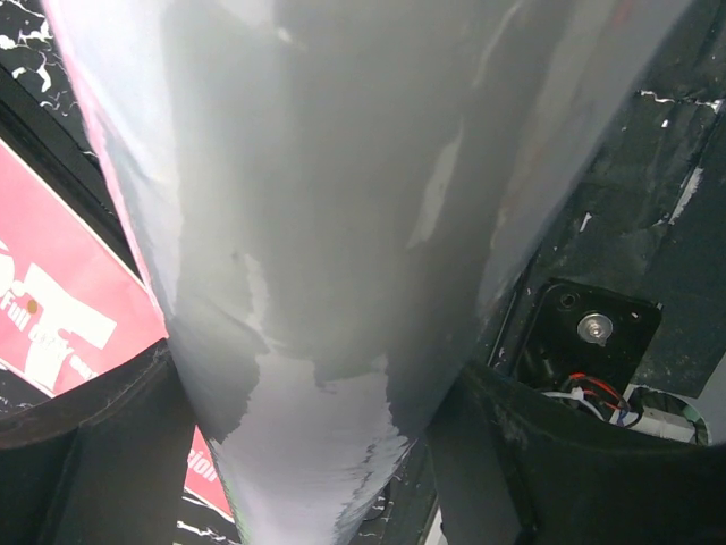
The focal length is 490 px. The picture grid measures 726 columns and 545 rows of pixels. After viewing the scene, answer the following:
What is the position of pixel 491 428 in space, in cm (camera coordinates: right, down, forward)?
(2.2, 2.7, 8.6)

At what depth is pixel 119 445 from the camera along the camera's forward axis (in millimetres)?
81

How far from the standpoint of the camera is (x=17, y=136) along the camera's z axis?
32.0cm

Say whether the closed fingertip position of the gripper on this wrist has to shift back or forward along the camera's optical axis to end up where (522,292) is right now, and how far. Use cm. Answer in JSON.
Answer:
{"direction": "forward", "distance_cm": 18.0}

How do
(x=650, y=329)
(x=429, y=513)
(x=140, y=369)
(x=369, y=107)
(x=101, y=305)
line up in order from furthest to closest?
(x=429, y=513), (x=101, y=305), (x=650, y=329), (x=140, y=369), (x=369, y=107)

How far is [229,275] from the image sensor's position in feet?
0.201

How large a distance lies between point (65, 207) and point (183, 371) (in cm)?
29.9

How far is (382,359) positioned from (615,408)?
0.317 metres

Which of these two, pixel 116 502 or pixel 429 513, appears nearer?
pixel 116 502

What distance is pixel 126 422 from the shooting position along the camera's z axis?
8.4 cm

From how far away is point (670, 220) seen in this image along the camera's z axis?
29.6cm

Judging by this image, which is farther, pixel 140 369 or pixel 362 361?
pixel 140 369

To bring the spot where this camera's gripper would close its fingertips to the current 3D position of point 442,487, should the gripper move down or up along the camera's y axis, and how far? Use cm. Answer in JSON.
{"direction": "down", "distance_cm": 3.2}

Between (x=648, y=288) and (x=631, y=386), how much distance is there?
0.221 feet

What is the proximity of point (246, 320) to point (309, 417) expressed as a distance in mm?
26

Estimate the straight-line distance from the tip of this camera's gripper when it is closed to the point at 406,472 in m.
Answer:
0.279

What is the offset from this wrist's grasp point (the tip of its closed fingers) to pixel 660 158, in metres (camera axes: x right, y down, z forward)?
(0.180, -0.082, 0.139)

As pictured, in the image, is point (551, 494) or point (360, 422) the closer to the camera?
point (551, 494)

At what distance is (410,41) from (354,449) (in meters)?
0.077

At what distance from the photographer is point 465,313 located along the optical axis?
0.074m

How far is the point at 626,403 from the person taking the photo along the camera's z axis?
0.336 m

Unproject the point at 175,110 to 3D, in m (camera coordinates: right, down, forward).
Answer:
(-0.019, -0.016, 0.048)

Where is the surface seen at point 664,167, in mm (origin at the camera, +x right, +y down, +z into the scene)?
(166, -58, 289)

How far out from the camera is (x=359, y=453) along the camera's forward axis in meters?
0.101

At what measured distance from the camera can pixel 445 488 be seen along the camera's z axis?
0.116 m

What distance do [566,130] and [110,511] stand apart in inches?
3.42

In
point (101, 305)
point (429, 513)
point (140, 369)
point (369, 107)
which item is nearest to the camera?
point (369, 107)
